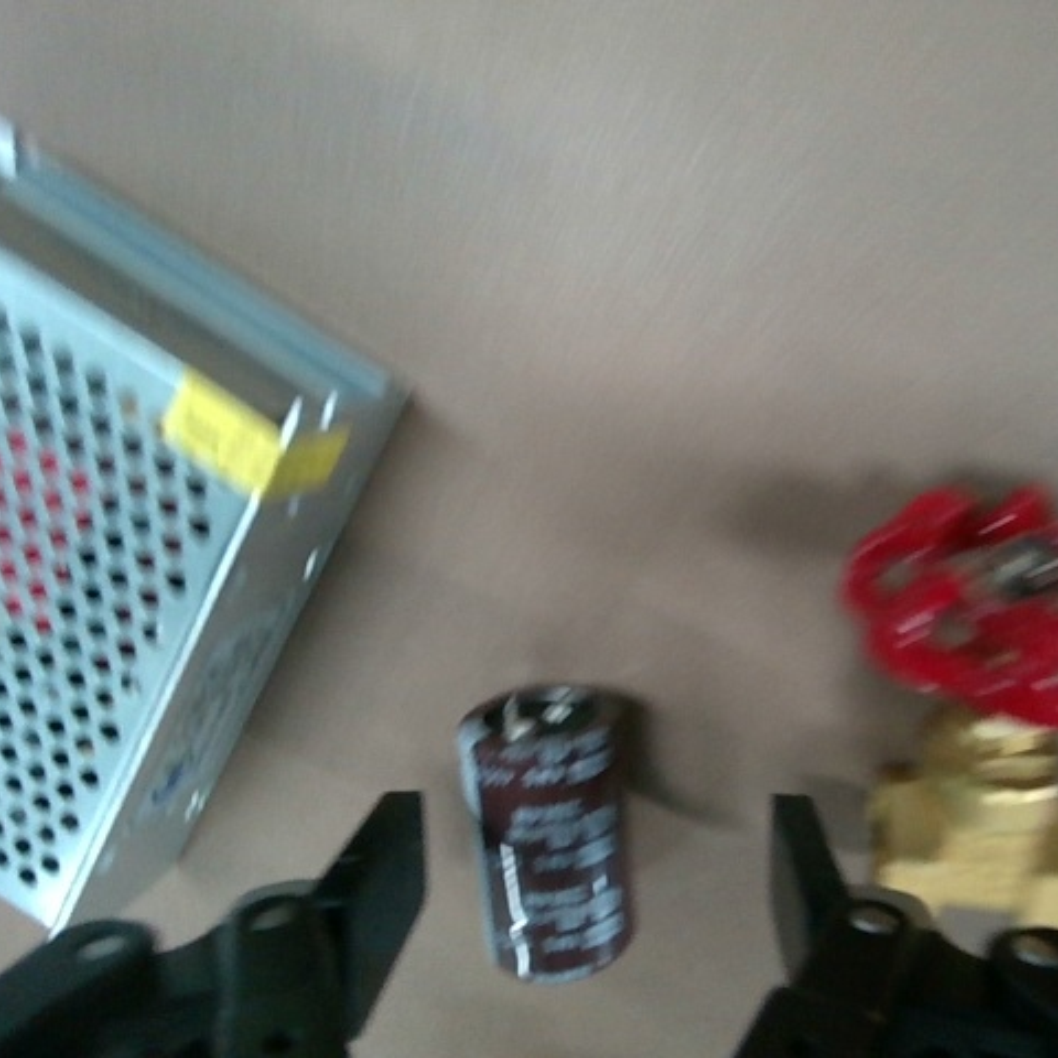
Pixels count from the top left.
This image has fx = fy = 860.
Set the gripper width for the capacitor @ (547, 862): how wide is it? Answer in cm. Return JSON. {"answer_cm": 2.6}
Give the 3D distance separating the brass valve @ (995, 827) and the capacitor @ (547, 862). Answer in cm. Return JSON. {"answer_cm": 7.5}
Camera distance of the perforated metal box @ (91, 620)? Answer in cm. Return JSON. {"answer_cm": 14.2}
